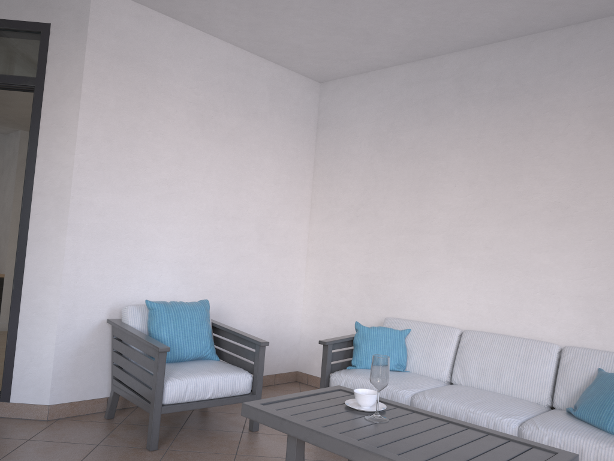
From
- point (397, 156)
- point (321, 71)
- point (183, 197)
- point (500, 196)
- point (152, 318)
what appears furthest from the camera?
point (321, 71)

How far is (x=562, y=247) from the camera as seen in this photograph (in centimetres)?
354

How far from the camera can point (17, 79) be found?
3.53 meters

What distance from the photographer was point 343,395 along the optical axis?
279 cm

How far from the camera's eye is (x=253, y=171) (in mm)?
4632

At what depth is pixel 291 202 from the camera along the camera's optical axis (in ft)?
16.3

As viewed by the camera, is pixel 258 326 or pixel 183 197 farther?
pixel 258 326

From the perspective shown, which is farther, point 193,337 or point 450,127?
point 450,127

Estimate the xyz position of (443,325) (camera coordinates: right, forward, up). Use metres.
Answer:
(1.00, 3.89, -0.70)

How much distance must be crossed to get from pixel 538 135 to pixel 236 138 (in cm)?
235

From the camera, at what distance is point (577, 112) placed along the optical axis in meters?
3.56

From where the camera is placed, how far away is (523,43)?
12.6 ft

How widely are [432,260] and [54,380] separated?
9.28 feet

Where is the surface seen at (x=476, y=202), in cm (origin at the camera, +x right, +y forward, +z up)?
(127, 399, 21)

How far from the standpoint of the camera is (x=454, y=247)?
4.08 m

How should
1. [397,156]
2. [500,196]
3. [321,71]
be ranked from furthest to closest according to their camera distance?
1. [321,71]
2. [397,156]
3. [500,196]

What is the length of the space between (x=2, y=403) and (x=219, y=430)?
1.40 metres

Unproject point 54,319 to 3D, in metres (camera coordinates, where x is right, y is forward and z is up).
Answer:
(-1.64, 3.45, -0.58)

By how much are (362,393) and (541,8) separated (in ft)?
8.79

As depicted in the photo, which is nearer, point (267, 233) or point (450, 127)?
point (450, 127)

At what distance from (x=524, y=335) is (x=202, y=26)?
10.8 feet

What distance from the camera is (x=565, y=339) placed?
3472 millimetres

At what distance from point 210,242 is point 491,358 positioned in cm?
228
